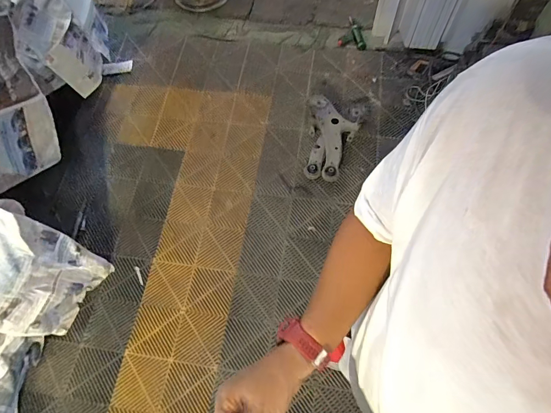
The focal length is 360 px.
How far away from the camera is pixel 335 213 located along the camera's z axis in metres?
1.715

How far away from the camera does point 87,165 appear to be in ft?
5.847

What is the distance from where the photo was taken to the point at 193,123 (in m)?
2.032

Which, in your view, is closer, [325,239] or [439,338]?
[439,338]

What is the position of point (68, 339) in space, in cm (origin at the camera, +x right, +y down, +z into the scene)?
(-88.5, 56.8, 152.3)

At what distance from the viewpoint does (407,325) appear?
0.343 meters

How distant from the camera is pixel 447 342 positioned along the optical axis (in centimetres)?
29.8

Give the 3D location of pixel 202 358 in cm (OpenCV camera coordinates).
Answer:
(-30.0, 62.5, 145.8)

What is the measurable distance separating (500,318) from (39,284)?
61.35 inches

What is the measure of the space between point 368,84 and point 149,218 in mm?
1425

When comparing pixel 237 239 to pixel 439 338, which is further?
pixel 237 239

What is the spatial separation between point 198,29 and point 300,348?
7.746ft

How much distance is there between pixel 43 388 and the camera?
1456 mm

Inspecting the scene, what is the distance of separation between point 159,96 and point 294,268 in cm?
127.5

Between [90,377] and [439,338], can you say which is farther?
[90,377]

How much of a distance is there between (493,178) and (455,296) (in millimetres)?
97

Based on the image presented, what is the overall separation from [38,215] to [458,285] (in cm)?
188.9

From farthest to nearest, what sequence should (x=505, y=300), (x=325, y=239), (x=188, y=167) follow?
(x=188, y=167) > (x=325, y=239) > (x=505, y=300)

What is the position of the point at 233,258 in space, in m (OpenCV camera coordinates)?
(-0.193, 0.243, 1.646)

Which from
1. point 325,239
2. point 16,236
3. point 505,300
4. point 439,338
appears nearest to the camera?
point 505,300

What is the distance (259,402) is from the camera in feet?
1.348

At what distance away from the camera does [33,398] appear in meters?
1.448

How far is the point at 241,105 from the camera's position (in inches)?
83.03
